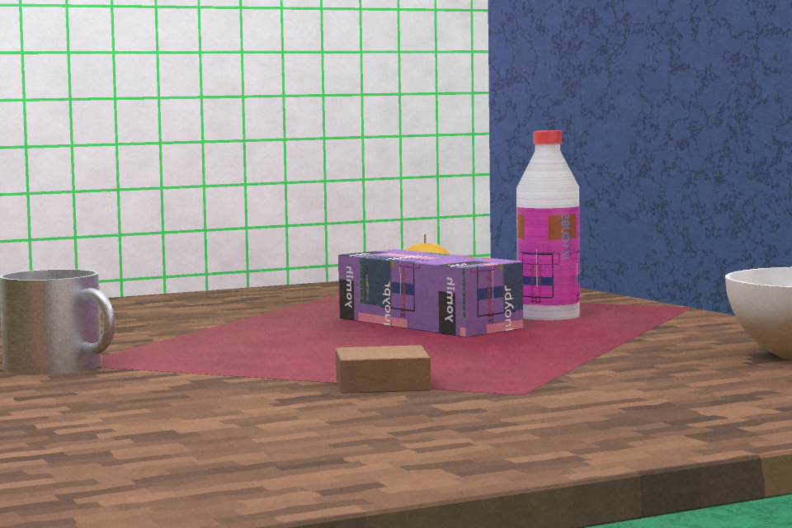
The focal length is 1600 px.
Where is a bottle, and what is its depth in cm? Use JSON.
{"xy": [549, 233], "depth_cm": 166.4}
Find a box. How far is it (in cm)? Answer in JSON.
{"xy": [383, 369], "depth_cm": 127.7}
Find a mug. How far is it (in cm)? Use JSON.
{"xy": [54, 321], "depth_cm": 138.6}
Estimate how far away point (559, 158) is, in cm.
167.6
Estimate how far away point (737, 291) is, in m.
1.391
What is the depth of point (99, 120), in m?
1.902
